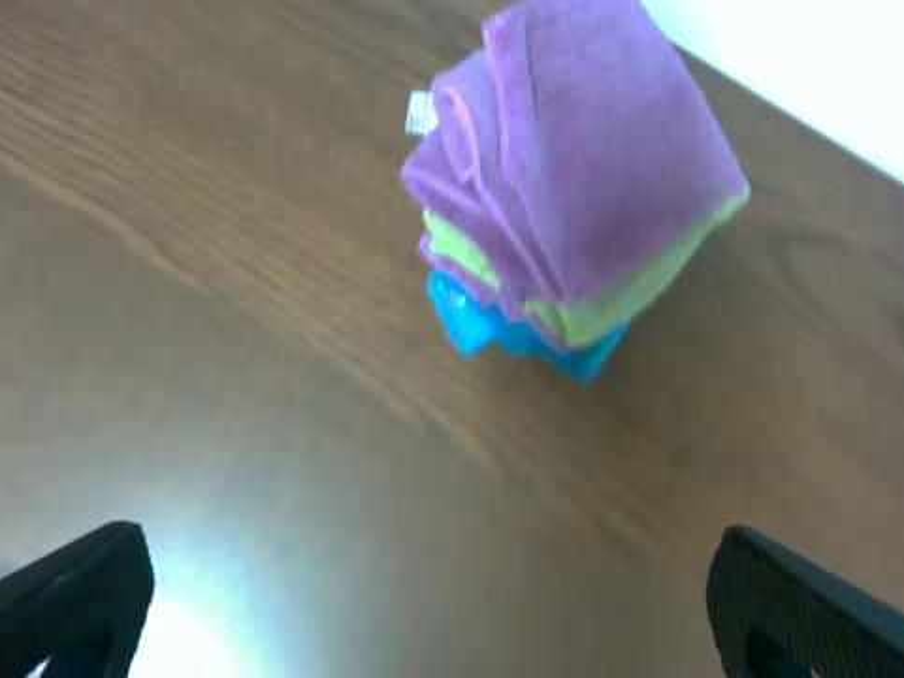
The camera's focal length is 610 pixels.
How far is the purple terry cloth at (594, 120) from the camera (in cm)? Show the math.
True span ≈ 12.9 cm
Endpoints: (455, 223), (679, 59)
Span in pixels = √((679 - 455)² + (223 - 59)²) = 278 px
Depth = focal length · true span / span in pixels = 610 · 12.9 / 278 = 28.3 cm
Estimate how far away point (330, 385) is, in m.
0.39
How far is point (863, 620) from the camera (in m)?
0.06
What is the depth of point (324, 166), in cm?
41.4
